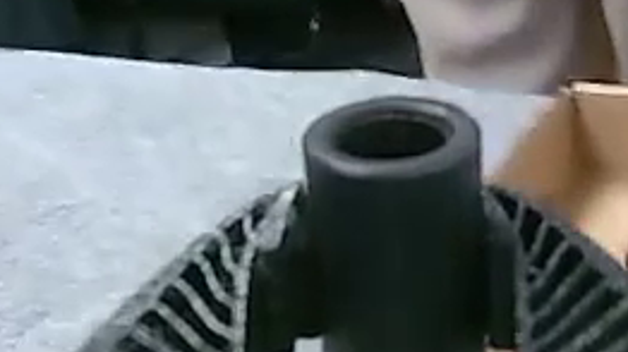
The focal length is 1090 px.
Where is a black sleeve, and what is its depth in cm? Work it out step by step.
Position in the image: (394, 276)
Endpoints: (312, 282), (496, 267)
Span in the image = √((496 - 312)² + (282 - 267)²) = 185 px
Physical span ≈ 2.2 cm
Distance from the camera = focal length · physical span / span in the image = 1090 · 2.2 / 185 = 13.0 cm
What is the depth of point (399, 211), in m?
0.119
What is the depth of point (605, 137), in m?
0.434
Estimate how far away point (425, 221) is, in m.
0.121
